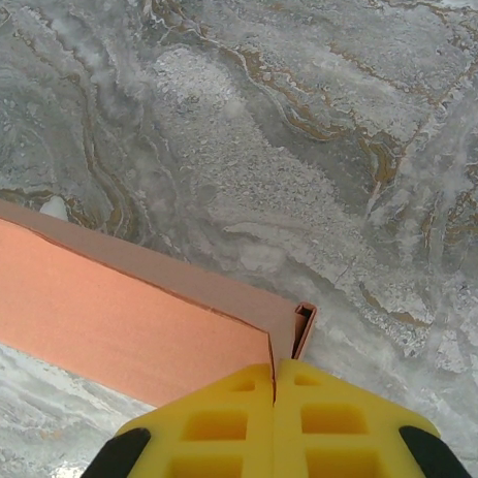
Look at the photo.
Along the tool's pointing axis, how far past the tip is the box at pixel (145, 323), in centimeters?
2.6
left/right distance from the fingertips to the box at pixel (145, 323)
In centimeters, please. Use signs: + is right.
-3.7
